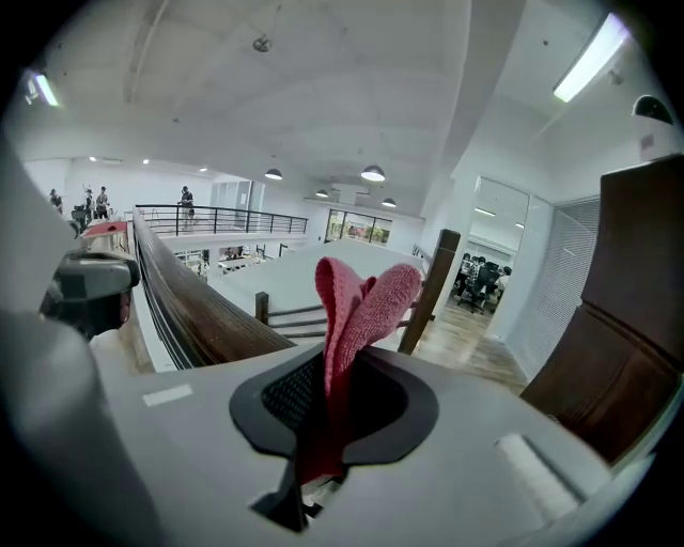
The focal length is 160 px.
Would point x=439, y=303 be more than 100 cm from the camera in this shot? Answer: Yes
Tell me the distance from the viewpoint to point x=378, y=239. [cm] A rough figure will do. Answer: ~701 cm
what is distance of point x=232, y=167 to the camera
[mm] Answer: ~3880 mm
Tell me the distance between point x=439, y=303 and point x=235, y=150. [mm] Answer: ~6295 mm
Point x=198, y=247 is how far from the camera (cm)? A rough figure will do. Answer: ~375 cm
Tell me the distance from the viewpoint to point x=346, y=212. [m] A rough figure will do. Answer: ~7.41 m
